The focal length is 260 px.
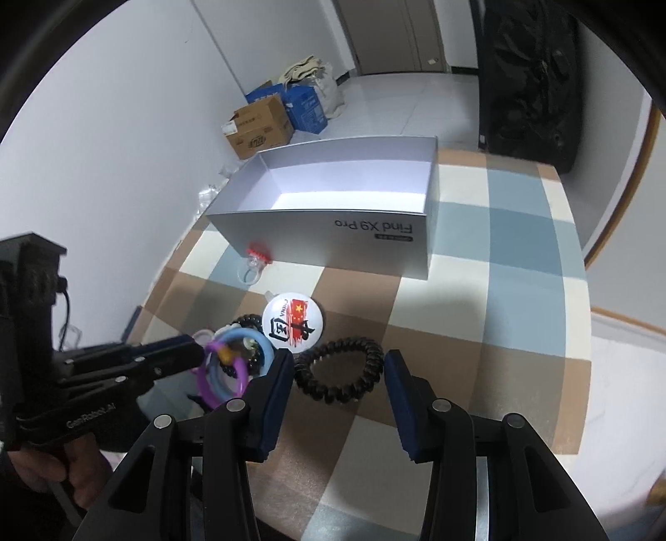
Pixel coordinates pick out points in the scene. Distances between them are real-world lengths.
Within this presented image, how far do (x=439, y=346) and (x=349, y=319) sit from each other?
0.064 meters

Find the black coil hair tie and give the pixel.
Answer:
(339,371)

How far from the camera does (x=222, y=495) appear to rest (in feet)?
0.127

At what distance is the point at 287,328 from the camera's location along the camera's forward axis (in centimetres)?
17.0

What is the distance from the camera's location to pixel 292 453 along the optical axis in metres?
0.137

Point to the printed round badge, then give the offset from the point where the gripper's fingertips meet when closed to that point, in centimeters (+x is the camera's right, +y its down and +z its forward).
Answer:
(294, 318), offset (-3.2, -1.7, 4.2)

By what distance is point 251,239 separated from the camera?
0.206 metres

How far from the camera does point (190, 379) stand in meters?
0.186

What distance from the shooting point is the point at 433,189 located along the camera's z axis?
6.07 inches

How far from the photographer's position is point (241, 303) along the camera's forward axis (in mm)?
213

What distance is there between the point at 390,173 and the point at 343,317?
0.440 ft

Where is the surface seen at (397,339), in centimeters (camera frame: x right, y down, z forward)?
(3.7, 3.2, 15.9)

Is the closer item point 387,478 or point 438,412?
point 438,412

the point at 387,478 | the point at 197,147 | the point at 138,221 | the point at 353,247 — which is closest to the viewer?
the point at 387,478

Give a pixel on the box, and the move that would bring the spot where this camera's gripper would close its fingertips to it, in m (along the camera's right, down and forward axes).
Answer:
(333, 233), offset (-0.005, -0.073, 0.034)

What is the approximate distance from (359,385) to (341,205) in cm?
17.1

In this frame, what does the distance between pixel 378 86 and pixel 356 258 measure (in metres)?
2.035

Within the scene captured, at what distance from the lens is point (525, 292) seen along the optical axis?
0.144 m

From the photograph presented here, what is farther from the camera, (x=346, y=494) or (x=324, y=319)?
(x=324, y=319)

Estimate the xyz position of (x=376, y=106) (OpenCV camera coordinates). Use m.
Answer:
(0.224, -1.127, 1.279)
